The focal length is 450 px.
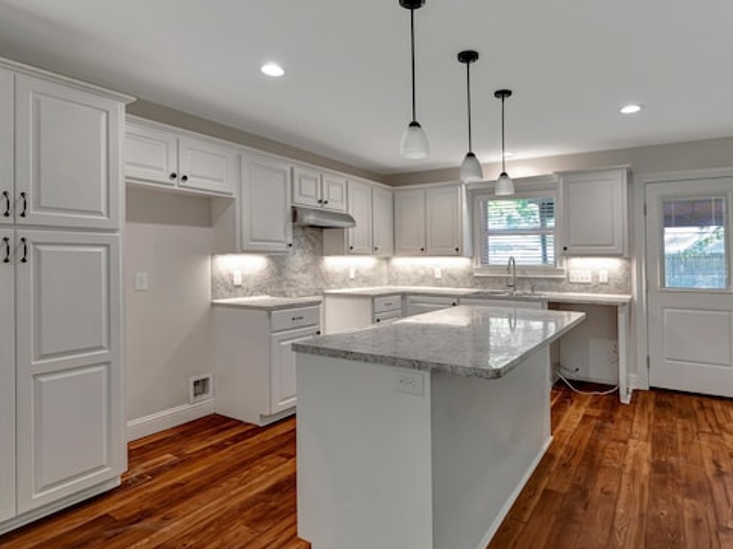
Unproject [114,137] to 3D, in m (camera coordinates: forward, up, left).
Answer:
(2.57, 0.75, 1.35)

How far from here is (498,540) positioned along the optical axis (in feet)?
6.68

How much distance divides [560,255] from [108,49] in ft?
12.9

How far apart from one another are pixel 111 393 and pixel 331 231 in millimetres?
2564

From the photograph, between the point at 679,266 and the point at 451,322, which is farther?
the point at 679,266

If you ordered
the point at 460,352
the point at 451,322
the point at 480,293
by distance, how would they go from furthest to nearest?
the point at 480,293, the point at 451,322, the point at 460,352

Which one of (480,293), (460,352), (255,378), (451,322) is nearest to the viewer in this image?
(460,352)

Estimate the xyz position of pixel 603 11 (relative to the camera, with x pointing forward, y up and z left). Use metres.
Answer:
(1.82, 1.15, -1.04)

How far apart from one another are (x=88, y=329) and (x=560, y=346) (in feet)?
13.1

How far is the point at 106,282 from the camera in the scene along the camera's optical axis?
2553 millimetres

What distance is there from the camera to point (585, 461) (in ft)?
8.97

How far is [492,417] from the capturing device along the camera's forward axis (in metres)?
2.04

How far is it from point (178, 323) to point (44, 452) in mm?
1311

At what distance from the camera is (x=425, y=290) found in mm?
4859

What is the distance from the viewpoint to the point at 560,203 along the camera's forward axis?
14.0ft

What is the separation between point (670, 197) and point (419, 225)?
2.54 m

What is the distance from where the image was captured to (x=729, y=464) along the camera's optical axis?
2.58 m

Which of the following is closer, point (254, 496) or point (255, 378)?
point (254, 496)

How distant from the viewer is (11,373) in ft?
7.38

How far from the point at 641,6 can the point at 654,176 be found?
2618mm

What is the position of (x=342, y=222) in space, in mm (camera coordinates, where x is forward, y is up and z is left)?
(4380, 513, 217)

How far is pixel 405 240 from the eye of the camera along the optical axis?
529 cm

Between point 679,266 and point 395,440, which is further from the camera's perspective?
point 679,266
